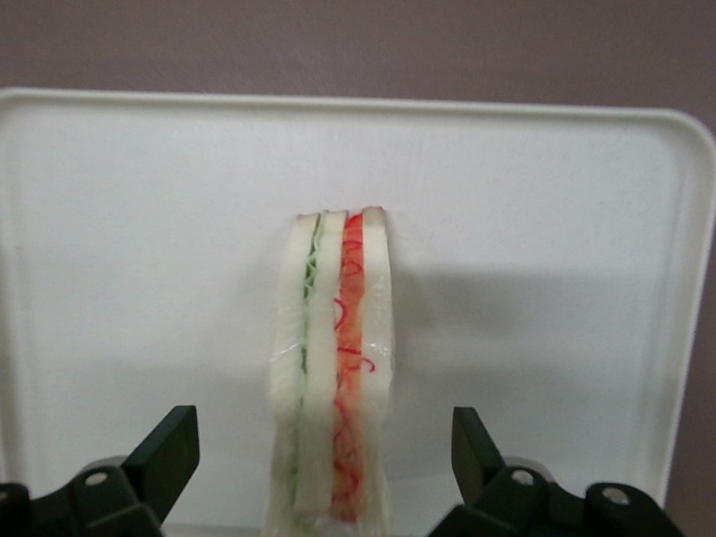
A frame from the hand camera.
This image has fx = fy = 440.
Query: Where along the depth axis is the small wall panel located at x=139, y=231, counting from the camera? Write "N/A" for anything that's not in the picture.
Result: N/A
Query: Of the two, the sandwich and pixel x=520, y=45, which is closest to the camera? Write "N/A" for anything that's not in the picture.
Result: The sandwich is closest.
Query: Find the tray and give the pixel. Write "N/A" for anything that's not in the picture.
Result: x=134, y=224
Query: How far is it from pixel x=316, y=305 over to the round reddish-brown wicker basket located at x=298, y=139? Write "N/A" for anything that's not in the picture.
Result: N/A
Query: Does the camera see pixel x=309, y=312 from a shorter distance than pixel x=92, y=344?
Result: Yes
